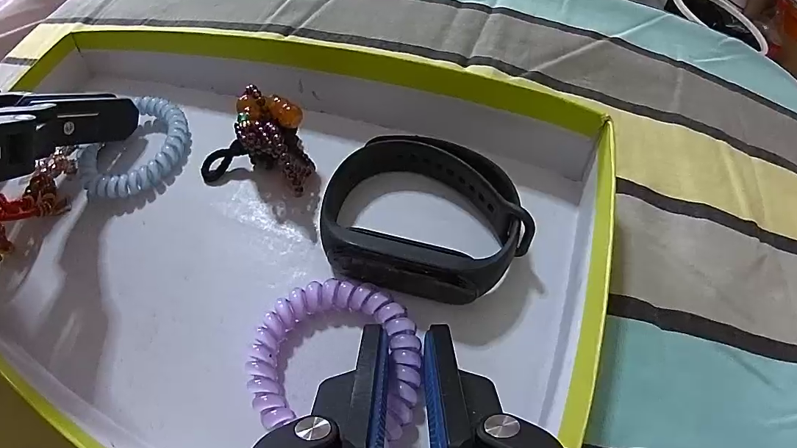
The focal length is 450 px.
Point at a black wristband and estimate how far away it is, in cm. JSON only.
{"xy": [403, 265], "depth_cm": 12.8}
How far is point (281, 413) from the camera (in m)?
0.12
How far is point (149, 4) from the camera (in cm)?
25.3
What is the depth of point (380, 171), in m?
0.16
